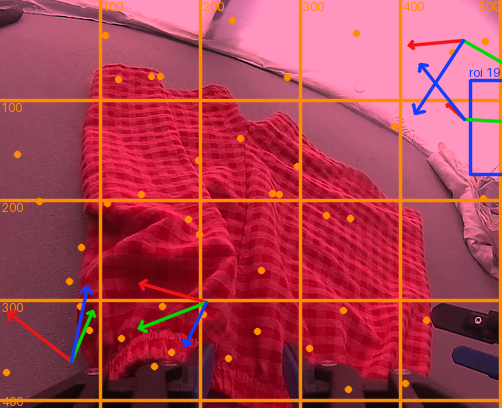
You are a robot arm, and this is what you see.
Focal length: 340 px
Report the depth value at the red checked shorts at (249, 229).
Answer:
29.2 centimetres
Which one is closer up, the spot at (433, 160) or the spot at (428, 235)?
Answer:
The spot at (428, 235)
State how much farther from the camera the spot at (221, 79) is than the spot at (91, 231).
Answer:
29.9 centimetres
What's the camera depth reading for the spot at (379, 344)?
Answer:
27.0 centimetres
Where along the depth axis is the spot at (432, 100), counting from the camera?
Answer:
71.1 centimetres
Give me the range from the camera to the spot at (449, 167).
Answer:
67.2 centimetres
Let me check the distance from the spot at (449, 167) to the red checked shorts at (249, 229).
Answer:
59.7 centimetres
